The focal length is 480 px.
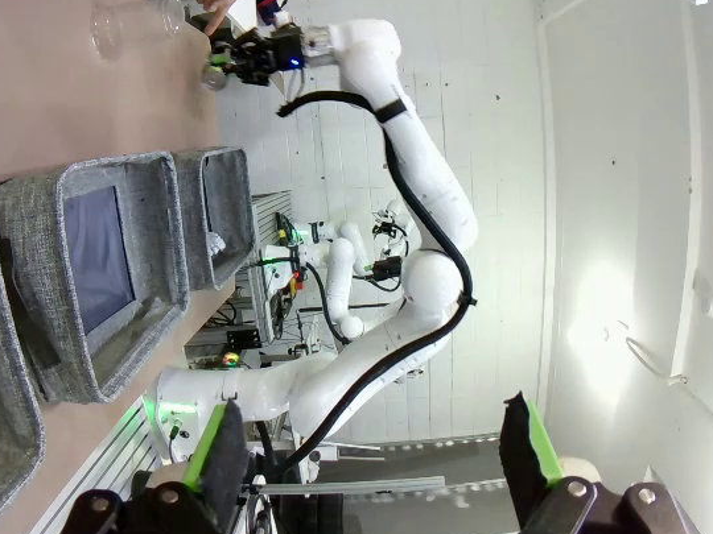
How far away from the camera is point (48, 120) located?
0.424 meters

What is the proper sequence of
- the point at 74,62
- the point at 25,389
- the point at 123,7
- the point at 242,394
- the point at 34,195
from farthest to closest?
the point at 242,394 → the point at 123,7 → the point at 74,62 → the point at 34,195 → the point at 25,389

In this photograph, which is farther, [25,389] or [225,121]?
[225,121]

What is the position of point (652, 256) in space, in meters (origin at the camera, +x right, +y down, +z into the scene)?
(1.520, -0.067, 2.134)

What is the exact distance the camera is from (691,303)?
6.023ft

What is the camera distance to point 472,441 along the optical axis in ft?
13.563

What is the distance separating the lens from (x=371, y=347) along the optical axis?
2.864 feet

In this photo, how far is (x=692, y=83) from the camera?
159.9cm

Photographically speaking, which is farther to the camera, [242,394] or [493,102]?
[493,102]

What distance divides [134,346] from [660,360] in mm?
2416

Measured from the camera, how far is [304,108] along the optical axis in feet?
10.997

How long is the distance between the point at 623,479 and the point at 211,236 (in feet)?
8.918

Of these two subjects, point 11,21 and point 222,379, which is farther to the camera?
point 222,379

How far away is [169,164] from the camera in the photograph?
0.582m

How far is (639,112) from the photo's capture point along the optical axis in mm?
2090

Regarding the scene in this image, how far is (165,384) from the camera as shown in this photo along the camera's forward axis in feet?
3.007

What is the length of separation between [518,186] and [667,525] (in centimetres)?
368.2

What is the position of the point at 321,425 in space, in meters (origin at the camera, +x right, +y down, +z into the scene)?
(-0.063, 0.288, 0.839)

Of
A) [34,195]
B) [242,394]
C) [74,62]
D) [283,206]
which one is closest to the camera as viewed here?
[34,195]

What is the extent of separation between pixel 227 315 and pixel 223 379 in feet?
4.201

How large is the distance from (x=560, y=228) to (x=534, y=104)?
961 mm

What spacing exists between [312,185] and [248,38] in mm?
2669

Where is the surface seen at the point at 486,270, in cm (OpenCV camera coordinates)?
(102.1, 2.7, 367.0)
